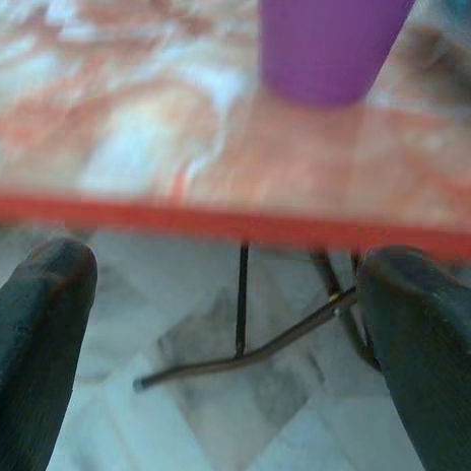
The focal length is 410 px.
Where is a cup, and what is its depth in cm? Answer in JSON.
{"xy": [331, 46], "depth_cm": 16.9}
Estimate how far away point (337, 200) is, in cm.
15.9
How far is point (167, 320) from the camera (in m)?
0.929
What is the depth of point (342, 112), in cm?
20.0
